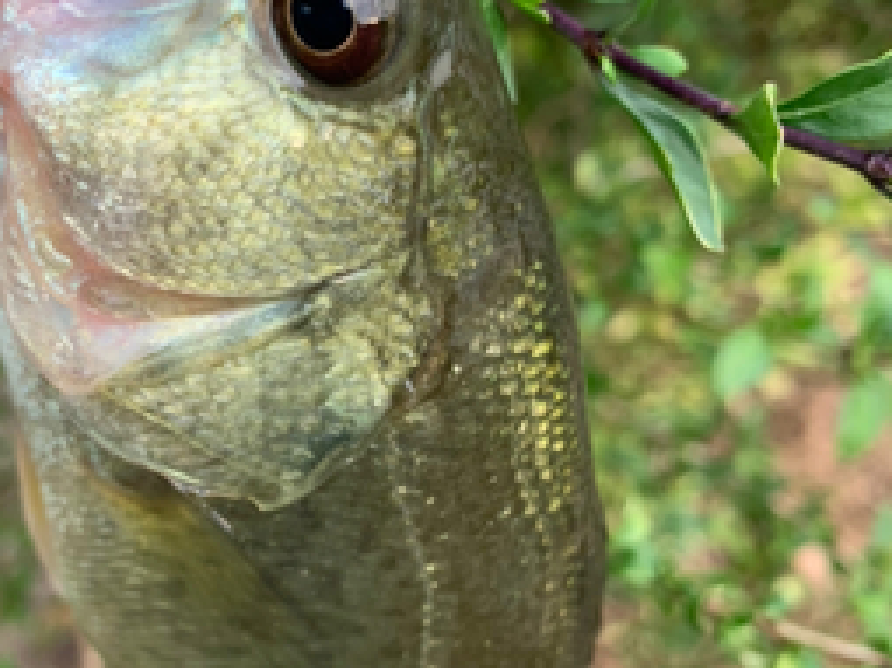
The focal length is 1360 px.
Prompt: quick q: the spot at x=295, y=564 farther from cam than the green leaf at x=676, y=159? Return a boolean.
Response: true

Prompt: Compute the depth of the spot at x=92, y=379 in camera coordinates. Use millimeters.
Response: Looking through the camera, the spot at x=92, y=379 is about 184mm away.

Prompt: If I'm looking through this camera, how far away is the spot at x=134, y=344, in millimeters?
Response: From the viewpoint of this photo, the spot at x=134, y=344 is 182mm away.

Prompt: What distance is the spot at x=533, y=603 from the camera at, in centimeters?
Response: The estimated depth of the spot at x=533, y=603 from the camera is 21.1cm.

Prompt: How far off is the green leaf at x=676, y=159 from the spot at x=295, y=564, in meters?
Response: The distance of the spot at x=295, y=564 from the green leaf at x=676, y=159 is about 0.084m.

